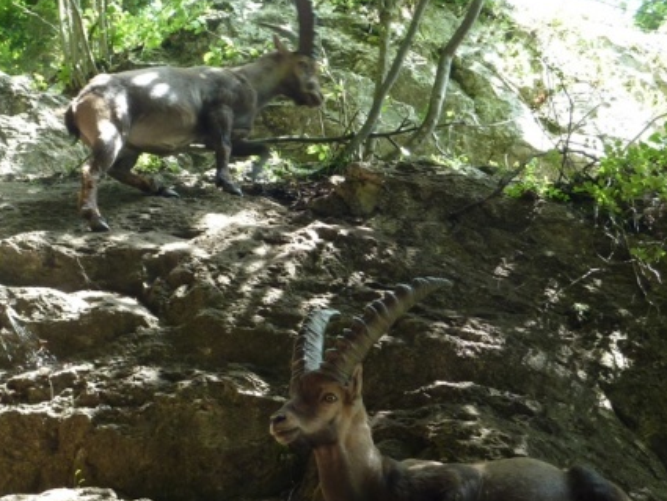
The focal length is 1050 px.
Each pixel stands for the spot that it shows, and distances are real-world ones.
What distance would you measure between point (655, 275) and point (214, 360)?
3.87m

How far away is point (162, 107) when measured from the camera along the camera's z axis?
33.3ft

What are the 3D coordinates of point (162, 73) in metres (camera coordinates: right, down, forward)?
(-1.71, -1.78, 10.44)

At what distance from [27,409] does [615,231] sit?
536 cm

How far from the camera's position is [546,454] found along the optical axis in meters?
6.40

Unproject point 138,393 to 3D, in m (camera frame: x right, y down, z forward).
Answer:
(-1.23, 0.90, 6.52)

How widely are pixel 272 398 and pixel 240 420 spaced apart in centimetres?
26

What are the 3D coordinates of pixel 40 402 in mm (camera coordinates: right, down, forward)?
(-1839, 954, 6444)

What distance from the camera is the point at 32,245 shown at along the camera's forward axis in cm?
784

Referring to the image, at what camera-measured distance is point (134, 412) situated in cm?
640

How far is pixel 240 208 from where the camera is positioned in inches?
369

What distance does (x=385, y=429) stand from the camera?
656 centimetres

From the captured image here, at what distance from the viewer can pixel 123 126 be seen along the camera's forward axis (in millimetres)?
9658

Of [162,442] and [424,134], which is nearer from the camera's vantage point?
[162,442]

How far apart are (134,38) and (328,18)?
11.4ft

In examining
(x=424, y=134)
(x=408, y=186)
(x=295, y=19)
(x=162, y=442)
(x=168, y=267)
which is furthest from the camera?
(x=295, y=19)

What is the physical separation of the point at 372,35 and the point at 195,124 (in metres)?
6.91

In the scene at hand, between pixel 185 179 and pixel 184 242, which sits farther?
pixel 185 179

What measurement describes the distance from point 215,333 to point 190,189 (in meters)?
3.18

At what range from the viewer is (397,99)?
16.2 metres

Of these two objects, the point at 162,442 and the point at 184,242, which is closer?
the point at 162,442

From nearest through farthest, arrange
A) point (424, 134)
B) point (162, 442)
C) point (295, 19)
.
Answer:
point (162, 442) → point (424, 134) → point (295, 19)

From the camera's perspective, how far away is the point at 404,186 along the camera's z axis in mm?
9549
